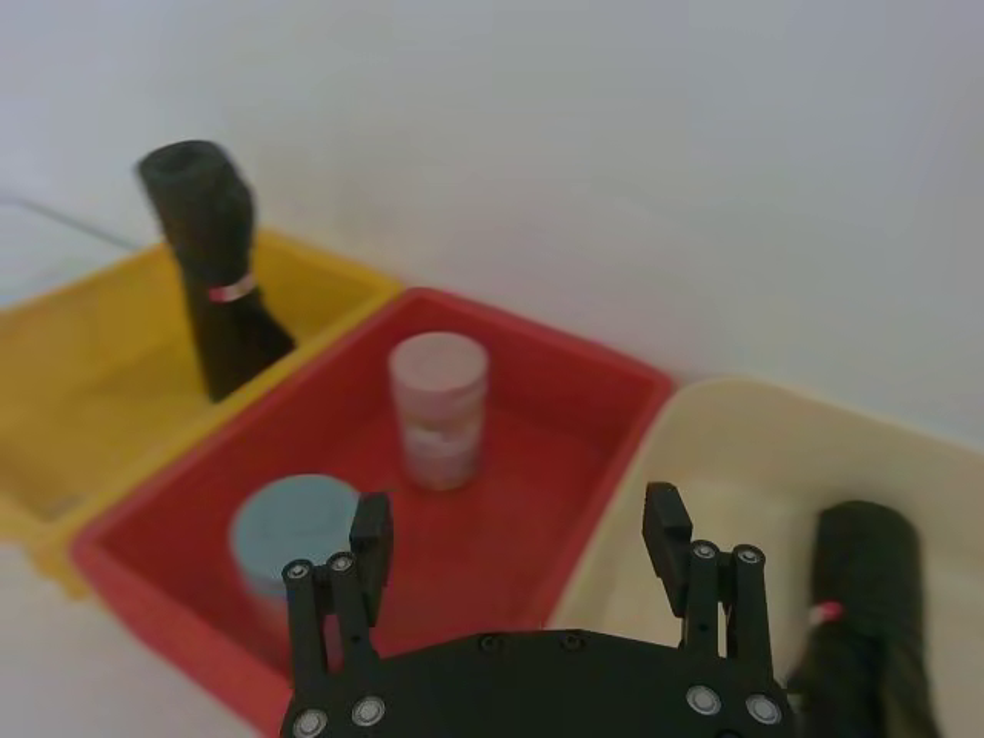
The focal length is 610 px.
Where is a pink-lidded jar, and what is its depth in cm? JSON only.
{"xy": [438, 369], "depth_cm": 31.0}
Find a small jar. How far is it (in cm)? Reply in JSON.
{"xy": [299, 518], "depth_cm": 23.1}
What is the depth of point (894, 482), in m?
0.31
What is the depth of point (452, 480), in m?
0.34
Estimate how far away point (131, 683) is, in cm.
26.1
